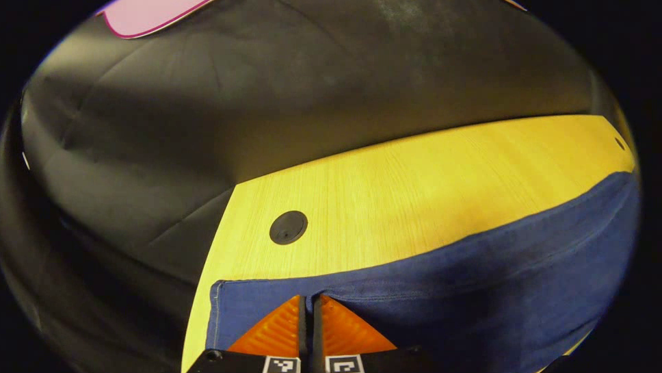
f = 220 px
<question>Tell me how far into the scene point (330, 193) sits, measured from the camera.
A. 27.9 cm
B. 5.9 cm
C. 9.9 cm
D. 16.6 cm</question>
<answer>A.</answer>
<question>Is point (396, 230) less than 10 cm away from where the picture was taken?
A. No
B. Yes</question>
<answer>A.</answer>
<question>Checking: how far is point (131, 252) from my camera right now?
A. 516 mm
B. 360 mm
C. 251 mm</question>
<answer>B.</answer>
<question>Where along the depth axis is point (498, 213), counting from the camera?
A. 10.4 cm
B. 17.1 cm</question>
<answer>B.</answer>
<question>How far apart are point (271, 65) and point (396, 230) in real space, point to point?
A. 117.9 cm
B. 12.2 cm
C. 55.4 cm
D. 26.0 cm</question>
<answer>D.</answer>
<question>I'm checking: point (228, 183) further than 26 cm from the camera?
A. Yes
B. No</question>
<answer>A.</answer>
